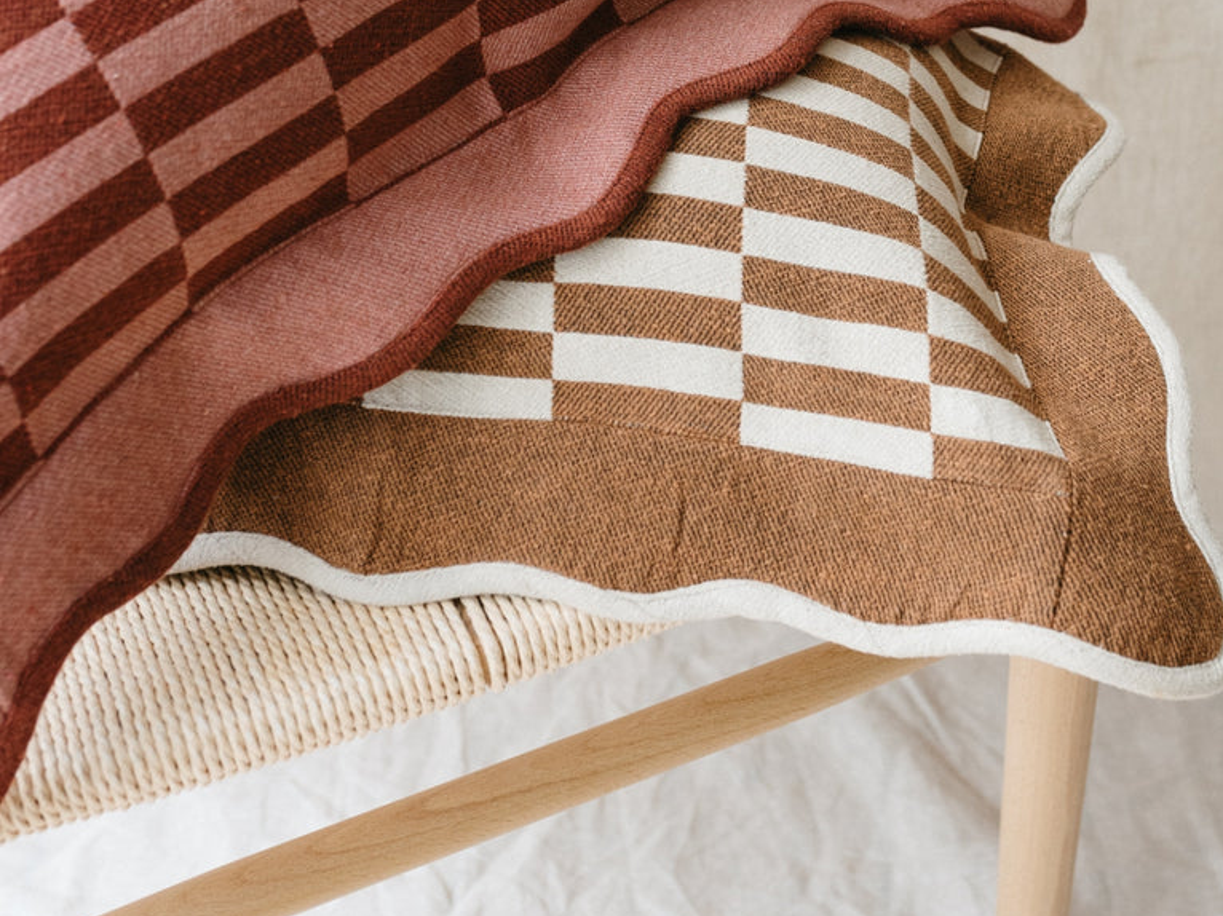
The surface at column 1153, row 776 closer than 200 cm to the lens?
yep

